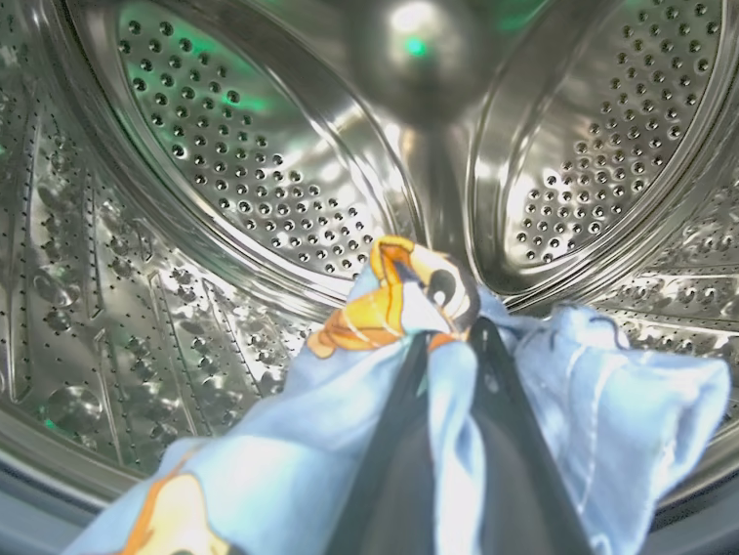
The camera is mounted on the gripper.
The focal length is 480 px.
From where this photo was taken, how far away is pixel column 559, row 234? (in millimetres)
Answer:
The depth is 423 mm.
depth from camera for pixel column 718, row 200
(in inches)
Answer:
Roughly 12.4 in.
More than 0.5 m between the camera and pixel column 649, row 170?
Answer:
No
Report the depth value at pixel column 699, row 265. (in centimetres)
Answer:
31.2 cm or so.
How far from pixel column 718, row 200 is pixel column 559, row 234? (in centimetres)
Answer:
Around 13.9 cm.
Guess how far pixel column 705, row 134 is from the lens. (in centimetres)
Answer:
Around 32.7 cm.
